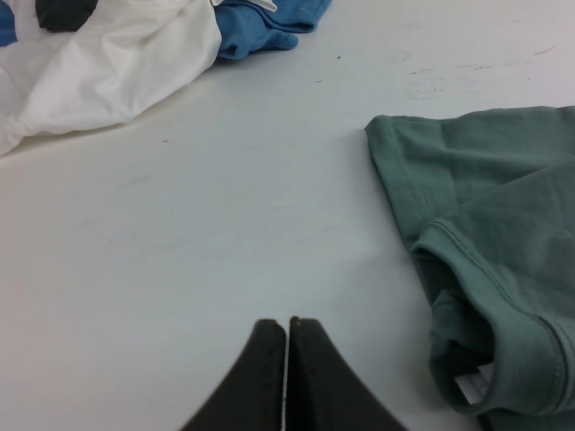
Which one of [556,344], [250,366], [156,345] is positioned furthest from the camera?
[156,345]

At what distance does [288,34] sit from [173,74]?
0.400 ft

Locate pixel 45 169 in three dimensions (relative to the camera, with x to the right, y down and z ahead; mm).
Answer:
(-172, -33, 383)

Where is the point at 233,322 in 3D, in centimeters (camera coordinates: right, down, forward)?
(-2.7, 5.4, 27.2)

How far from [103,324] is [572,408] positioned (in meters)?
0.213

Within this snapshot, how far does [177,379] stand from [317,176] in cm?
16.5

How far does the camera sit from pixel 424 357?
0.823 feet

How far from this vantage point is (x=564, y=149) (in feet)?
1.166

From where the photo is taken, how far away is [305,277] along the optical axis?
29.2 centimetres

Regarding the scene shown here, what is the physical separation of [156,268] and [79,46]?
21.9cm

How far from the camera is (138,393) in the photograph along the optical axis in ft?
0.805

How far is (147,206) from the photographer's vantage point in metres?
0.346

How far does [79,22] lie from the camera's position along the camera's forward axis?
0.478m

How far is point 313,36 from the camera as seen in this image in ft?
1.723

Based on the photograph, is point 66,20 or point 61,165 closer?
point 61,165

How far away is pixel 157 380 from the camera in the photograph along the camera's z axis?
25.0cm

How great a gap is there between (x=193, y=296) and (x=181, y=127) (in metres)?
0.173

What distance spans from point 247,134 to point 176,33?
0.406ft

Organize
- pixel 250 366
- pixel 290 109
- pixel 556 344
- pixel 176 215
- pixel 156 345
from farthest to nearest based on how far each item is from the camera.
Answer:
pixel 290 109 → pixel 176 215 → pixel 156 345 → pixel 556 344 → pixel 250 366

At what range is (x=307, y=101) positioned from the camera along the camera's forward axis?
434mm

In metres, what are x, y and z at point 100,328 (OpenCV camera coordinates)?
(-0.096, 0.058, 0.274)

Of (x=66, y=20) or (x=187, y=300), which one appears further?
(x=66, y=20)

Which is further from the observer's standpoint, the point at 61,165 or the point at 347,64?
the point at 347,64
